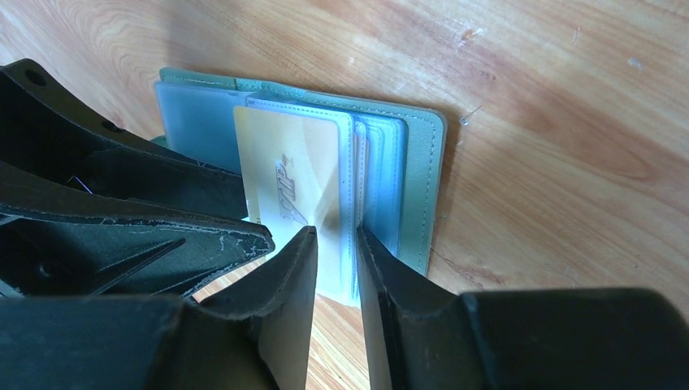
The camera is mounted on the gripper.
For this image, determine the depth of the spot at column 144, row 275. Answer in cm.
14.1 cm from the camera.
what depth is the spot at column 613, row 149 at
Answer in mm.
Maybe 96 mm.
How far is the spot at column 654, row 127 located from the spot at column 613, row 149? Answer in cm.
I'd say 1.0 cm.
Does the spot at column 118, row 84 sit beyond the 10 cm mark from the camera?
Yes.
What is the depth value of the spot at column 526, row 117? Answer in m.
That's 0.105 m.
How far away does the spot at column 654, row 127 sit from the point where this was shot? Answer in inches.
3.5 in from the camera.
